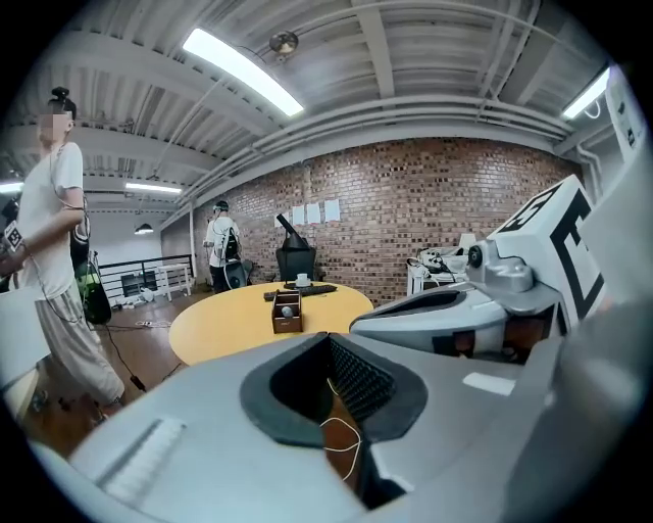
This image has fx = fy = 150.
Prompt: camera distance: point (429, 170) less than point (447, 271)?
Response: No

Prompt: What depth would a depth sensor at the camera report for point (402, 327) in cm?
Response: Around 8 cm

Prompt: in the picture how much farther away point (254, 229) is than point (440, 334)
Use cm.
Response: Around 269 cm

